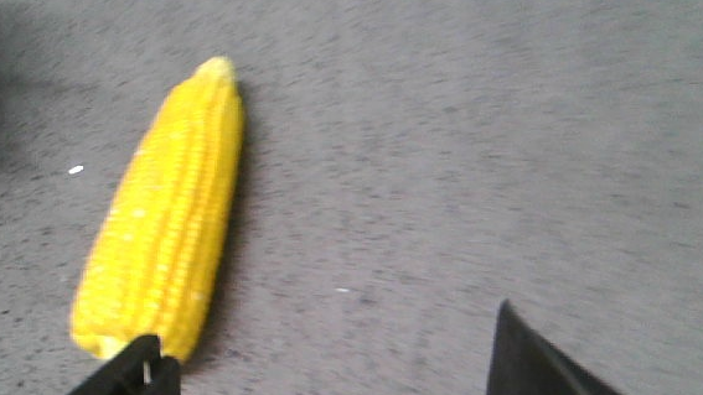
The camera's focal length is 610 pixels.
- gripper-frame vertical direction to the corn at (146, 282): Down.
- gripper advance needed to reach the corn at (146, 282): 4.6 inches.
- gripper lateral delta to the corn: 2.8 inches left.
